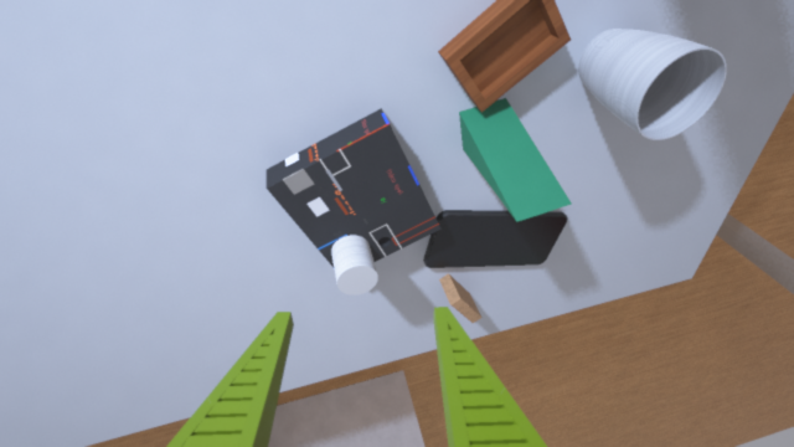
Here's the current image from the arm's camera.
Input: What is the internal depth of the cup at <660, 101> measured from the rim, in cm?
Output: Around 7.7 cm
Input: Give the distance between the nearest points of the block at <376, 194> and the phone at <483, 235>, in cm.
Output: Around 0.6 cm
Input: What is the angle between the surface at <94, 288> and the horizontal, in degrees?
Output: Around 0°
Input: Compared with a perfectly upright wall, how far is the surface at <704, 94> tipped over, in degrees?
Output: Around 1°
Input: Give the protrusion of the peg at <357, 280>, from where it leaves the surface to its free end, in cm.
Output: Around 3.8 cm
